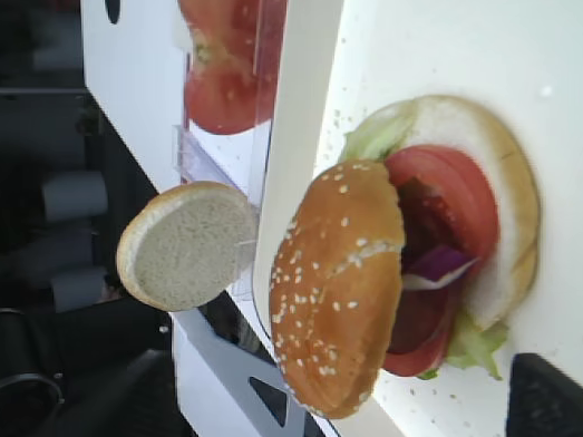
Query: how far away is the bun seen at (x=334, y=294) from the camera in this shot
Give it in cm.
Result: 15.5cm
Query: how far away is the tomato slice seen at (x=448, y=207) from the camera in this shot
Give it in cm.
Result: 18.0cm
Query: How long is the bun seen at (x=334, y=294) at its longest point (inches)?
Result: 3.2in
